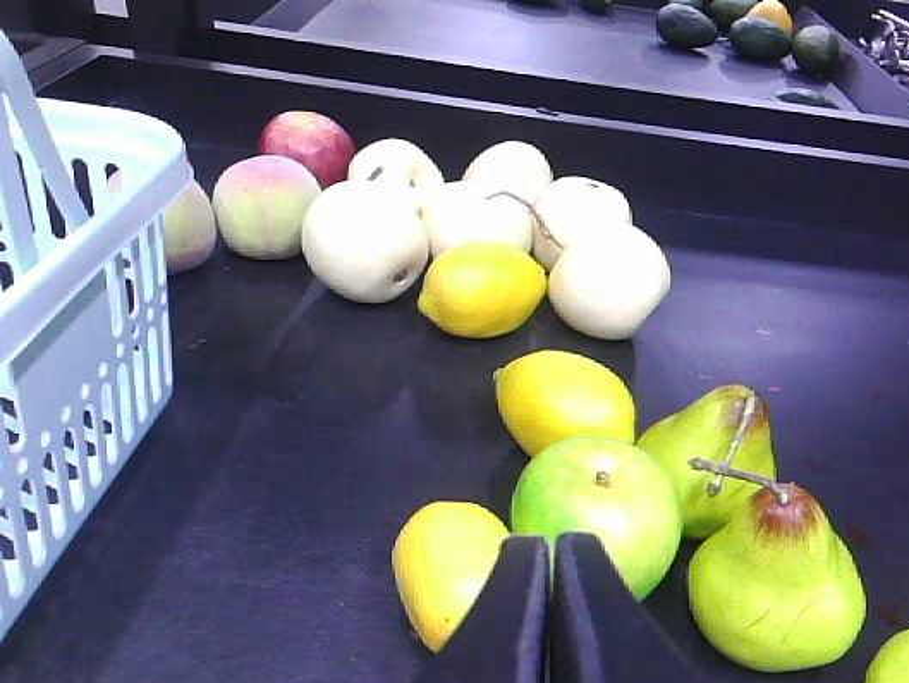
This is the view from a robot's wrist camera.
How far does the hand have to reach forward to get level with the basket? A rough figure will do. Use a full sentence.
The approach-axis offset between the TCP and the basket is 10 inches.

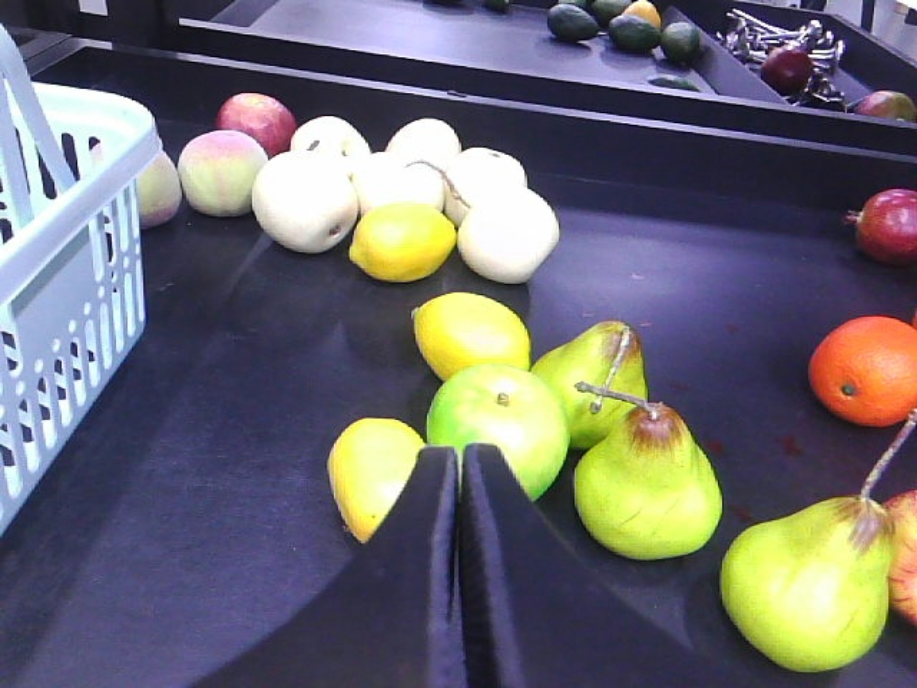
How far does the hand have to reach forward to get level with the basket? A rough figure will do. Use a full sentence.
The approach-axis offset between the TCP and the basket is 14 inches.

